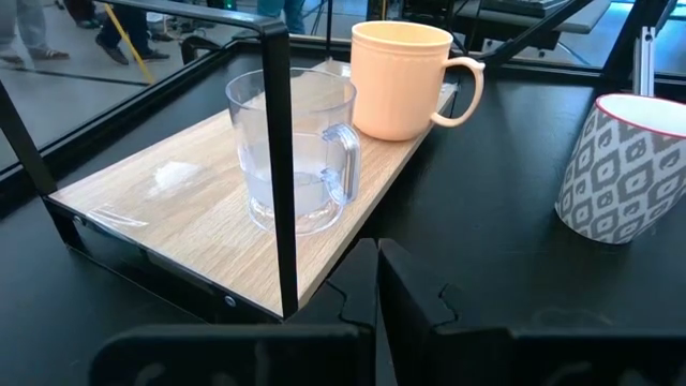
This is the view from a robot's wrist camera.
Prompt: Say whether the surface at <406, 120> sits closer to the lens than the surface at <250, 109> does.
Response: No

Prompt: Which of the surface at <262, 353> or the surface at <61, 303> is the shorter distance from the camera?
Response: The surface at <262, 353>

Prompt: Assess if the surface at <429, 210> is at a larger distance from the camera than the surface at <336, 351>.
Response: Yes

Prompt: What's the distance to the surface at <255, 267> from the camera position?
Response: Approximately 19.4 cm

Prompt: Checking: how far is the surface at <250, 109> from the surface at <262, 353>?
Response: Approximately 15.1 cm

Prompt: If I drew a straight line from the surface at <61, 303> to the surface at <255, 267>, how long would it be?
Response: Approximately 13.9 cm

